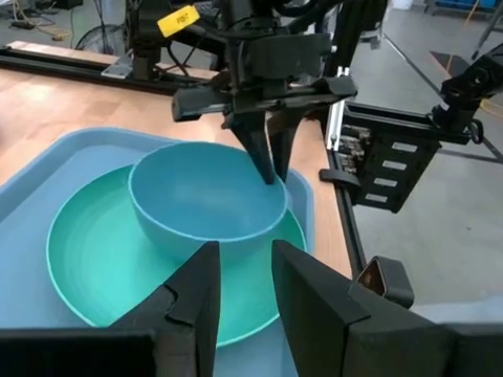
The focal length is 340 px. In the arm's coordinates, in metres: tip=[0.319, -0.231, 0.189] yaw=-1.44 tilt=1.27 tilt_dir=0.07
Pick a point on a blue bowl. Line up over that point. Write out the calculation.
Blue bowl: at (203, 204)
Going straight down, the gripper lands: below the image
Offset right in the image ≈ 0.010 m
Offset up in the image ≈ 0.230 m
Image right, in the arm's axes = (cos(yaw), sin(yaw)) = (cos(-1.44), sin(-1.44)) = (0.130, -0.991)
Image up, in the arm's axes = (-sin(yaw), cos(yaw)) = (0.991, 0.130)
Move = offset right * image right + offset up * image up = 0.010 * (0.130, -0.991) + 0.230 * (0.991, 0.130) = (0.229, 0.020) m
Target = tip + move = (0.319, -0.231) + (0.229, 0.020) = (0.548, -0.211) m
Length of the move = sqrt(0.229^2 + 0.020^2) = 0.230 m
Lined up before moving (within 0.02 m)? 0.230 >= 0.02, so no
